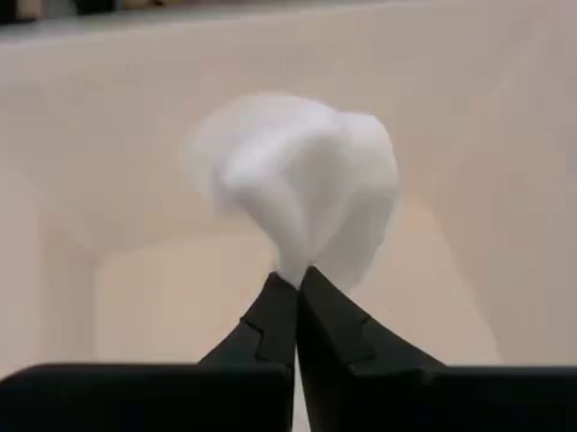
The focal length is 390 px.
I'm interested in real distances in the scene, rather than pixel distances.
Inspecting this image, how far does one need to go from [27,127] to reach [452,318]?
357 millimetres

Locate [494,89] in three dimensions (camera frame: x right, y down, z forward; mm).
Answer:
(147, -91, 289)

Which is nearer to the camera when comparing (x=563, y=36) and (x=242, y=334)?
(x=242, y=334)

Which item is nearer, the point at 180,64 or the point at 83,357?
the point at 180,64

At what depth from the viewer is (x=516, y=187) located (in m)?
0.300

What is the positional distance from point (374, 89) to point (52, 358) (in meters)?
0.273

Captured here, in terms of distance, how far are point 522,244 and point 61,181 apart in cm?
33.7

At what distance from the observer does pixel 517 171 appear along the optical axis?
0.296 metres

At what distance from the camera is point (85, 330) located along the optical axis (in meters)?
0.294

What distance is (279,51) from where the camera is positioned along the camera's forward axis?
0.729ft

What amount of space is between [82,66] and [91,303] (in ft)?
0.671

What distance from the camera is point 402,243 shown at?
0.387 meters

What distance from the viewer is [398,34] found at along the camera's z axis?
0.767 feet

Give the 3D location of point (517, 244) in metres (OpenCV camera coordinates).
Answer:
(0.175, 0.022, 0.309)

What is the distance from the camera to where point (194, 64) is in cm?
21.4

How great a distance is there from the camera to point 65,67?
0.640ft

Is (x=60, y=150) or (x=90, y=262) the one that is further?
(x=90, y=262)

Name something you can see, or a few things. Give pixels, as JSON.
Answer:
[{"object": "small white cloth", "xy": [295, 181]}]
